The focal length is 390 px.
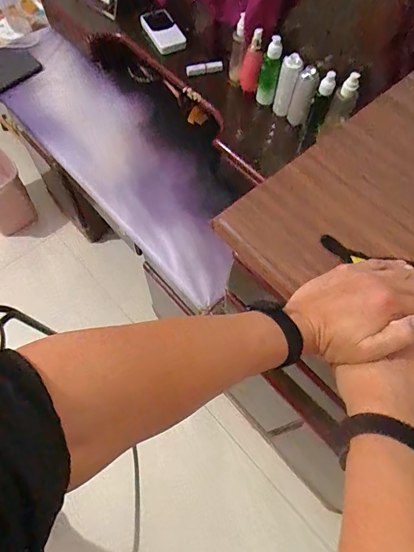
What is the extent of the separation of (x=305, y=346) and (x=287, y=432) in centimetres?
88.9

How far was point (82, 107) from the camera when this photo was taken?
1.160 meters

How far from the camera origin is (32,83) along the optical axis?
1.088 m

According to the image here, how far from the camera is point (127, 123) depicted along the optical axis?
1.162 metres

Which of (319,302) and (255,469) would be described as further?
(255,469)

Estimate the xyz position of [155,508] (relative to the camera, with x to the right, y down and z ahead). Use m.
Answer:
(-0.146, 0.664, 1.120)

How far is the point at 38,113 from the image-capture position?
3.749 ft

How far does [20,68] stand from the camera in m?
1.080

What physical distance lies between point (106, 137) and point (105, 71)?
7.21 inches

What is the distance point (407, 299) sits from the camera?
0.393 meters

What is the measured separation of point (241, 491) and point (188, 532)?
0.601 ft

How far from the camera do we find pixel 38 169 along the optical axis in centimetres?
173.3

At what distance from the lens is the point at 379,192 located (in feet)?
1.673

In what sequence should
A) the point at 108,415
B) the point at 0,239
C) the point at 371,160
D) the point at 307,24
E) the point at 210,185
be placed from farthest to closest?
the point at 0,239 > the point at 210,185 > the point at 307,24 > the point at 371,160 > the point at 108,415

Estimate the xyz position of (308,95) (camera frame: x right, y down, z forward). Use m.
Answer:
(0.221, -0.392, 0.849)

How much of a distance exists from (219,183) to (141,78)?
0.410 m

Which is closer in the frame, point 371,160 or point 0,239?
point 371,160

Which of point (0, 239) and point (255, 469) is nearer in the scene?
point (255, 469)

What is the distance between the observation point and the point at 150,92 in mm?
1088

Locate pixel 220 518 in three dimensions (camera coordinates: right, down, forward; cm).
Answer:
(3.9, 69.2, 111.7)

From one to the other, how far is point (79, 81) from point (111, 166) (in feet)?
0.821

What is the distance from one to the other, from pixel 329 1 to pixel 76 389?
2.657 feet

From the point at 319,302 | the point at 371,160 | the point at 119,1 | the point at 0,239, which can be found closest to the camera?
the point at 319,302
